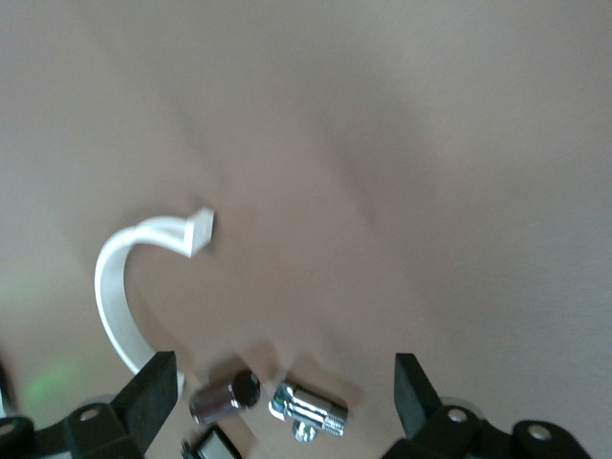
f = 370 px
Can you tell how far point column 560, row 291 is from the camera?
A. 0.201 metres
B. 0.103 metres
A
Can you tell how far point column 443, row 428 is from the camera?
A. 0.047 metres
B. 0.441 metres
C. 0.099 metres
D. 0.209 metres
C
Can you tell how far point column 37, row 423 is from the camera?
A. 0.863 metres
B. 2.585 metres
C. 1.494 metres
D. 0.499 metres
D
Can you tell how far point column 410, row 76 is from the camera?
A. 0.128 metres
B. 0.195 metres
B
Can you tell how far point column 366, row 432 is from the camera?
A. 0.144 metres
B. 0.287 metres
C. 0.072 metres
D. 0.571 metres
B
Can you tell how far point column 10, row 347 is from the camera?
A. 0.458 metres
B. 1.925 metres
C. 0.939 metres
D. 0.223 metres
A
